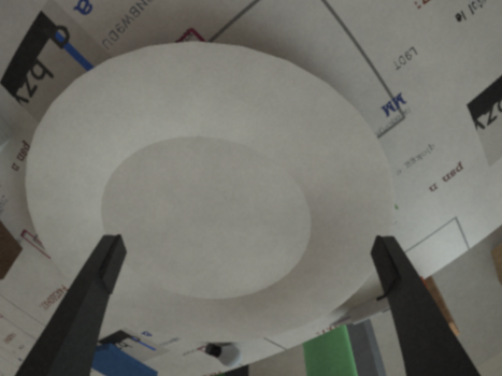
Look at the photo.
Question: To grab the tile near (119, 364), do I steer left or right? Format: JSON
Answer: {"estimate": "left"}

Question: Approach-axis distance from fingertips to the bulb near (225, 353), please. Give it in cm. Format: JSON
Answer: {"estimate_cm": 4.0}

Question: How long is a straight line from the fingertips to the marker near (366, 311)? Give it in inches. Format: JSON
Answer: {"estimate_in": 6.8}

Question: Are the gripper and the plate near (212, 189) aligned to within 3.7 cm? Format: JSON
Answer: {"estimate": true}

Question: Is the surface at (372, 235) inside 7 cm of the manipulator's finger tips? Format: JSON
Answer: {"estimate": false}

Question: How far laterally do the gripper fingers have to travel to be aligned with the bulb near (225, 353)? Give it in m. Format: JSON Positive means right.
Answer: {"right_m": -0.022}

